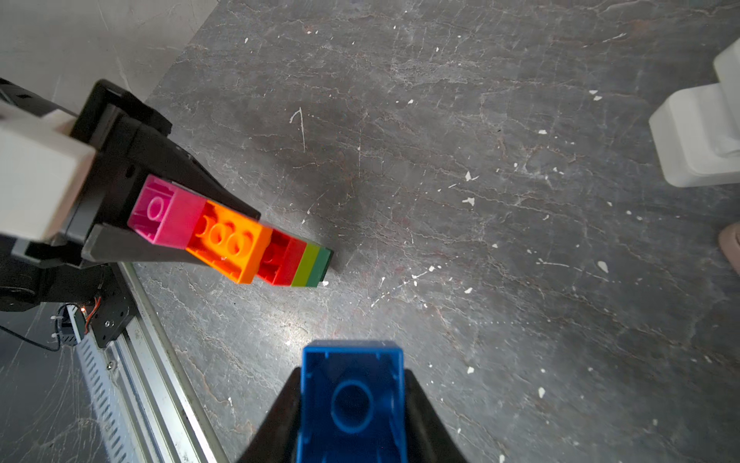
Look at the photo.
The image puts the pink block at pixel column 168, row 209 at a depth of 14.9 cm.
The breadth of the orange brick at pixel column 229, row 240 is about 3.3 cm.
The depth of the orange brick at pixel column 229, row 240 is 15.2 cm.
